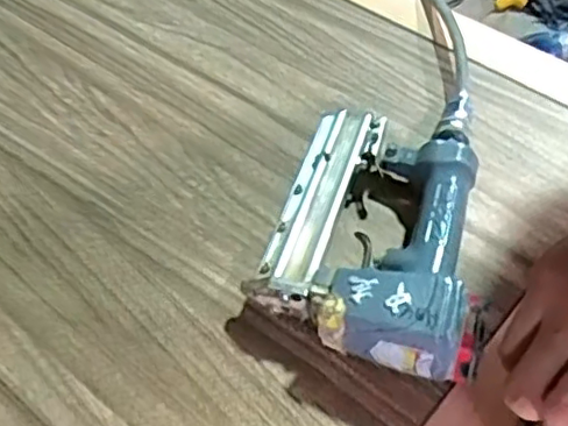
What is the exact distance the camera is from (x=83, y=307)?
0.482m

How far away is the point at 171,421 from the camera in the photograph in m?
0.431

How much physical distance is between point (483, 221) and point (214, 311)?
0.198 meters

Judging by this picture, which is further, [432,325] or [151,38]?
[151,38]

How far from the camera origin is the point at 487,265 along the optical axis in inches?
19.10

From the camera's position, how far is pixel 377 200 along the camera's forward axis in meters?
0.523

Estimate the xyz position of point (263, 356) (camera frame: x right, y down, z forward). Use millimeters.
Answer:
(-13, 91, 455)

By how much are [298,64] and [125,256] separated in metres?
0.228

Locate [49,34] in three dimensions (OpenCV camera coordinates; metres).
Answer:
(-0.215, -0.164, 0.664)

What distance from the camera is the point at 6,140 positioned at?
1.921ft

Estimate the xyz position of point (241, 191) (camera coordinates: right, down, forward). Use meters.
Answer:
(-0.032, -0.016, 0.538)

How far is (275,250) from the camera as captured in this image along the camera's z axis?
1.551 ft

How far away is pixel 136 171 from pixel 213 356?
0.172 metres

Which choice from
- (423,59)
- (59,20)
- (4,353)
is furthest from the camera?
(59,20)

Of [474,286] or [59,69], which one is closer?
[474,286]

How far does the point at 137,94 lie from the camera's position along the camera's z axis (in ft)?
1.992

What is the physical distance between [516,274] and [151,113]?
311 mm

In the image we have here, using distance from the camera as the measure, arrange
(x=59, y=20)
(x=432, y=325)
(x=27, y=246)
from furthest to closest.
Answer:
1. (x=59, y=20)
2. (x=27, y=246)
3. (x=432, y=325)

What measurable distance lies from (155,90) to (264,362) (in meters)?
0.269

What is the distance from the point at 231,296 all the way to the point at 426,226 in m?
0.136

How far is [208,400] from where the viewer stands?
0.439m

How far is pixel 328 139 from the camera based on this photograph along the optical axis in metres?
0.533
